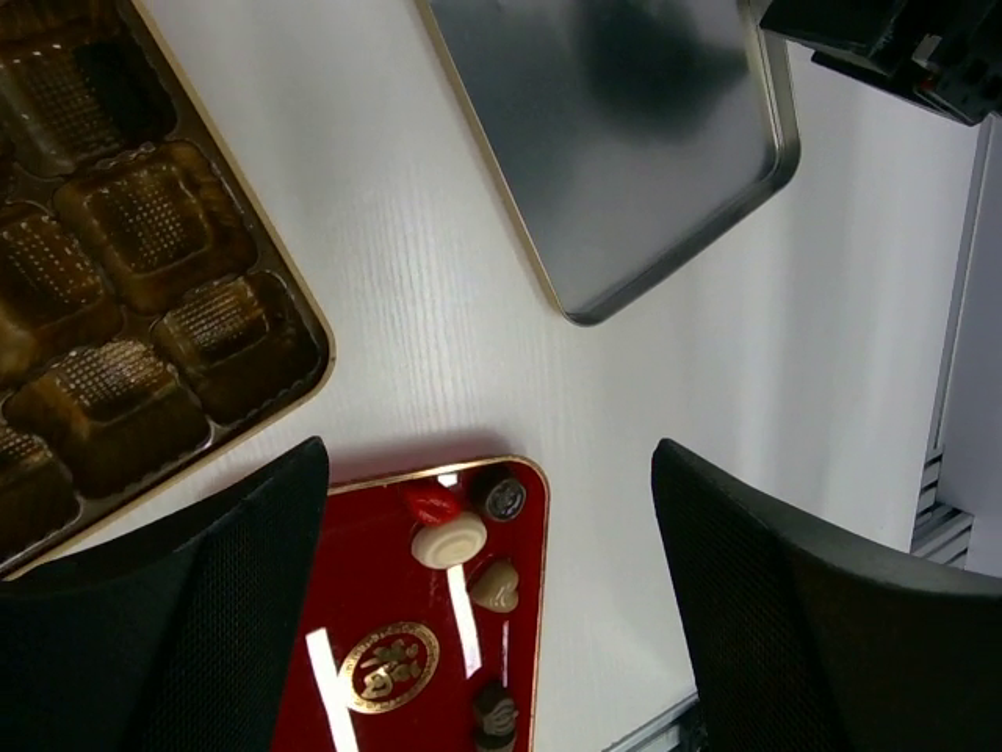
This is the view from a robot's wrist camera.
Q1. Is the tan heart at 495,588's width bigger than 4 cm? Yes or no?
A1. no

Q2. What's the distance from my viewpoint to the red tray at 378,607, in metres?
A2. 0.309 m

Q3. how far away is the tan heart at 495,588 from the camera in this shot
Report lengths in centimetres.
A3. 33.2 cm

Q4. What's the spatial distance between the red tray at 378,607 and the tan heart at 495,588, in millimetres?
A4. 63 mm

